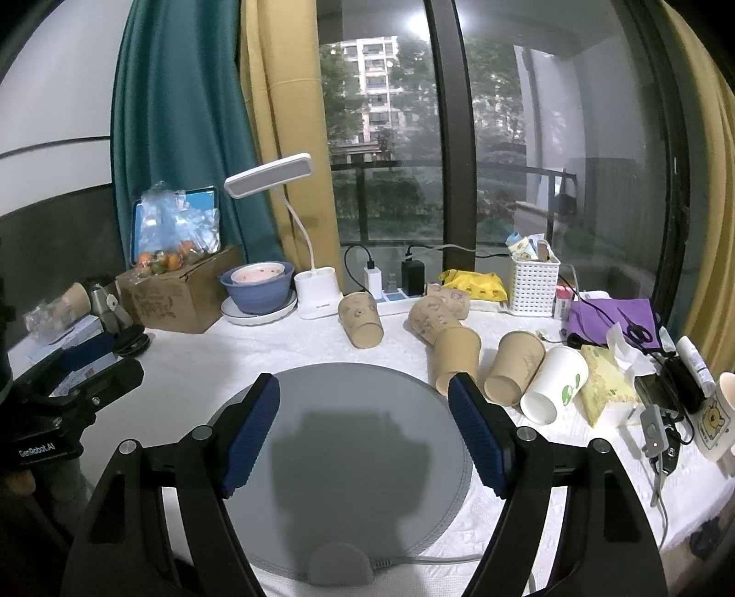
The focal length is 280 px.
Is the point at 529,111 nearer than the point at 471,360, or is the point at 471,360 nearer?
the point at 471,360

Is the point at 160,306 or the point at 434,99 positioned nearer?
the point at 160,306

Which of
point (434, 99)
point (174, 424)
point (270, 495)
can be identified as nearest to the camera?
point (270, 495)

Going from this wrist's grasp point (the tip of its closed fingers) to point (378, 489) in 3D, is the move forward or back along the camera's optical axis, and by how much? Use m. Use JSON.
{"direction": "forward", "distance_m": 0.100}

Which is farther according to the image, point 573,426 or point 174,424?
point 174,424

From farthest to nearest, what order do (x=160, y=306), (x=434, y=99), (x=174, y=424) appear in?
1. (x=434, y=99)
2. (x=160, y=306)
3. (x=174, y=424)

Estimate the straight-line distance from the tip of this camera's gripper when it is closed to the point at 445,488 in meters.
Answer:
0.19

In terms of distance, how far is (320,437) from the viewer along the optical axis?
0.975ft

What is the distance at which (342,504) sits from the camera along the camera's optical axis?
0.710 feet

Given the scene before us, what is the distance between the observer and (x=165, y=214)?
1.775 feet

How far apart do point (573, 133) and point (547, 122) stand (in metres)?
0.10

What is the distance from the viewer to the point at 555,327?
1.499ft

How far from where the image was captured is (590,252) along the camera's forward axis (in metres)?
0.66

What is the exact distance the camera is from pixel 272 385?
0.358ft

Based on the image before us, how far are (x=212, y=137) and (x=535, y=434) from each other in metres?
0.77

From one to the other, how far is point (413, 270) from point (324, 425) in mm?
367

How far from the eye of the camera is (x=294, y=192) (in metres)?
0.55

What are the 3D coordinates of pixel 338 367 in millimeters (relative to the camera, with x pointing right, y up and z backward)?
(-39, -101, -423)

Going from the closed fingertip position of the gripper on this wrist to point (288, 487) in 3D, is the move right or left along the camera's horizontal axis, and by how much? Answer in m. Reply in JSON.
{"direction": "left", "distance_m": 0.077}

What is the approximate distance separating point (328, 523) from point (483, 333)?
1.311ft

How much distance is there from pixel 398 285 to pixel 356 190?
27.1 cm

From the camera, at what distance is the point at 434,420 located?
1.013 ft

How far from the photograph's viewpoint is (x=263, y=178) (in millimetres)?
411

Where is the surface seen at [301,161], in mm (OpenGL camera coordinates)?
(-97, 218, -397)

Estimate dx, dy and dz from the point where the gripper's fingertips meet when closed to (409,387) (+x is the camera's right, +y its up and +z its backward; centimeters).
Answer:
(6.1, -8.0, -23.9)

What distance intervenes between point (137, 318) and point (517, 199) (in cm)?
100.8

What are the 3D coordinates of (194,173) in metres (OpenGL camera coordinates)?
(-0.435, 0.328, -0.581)
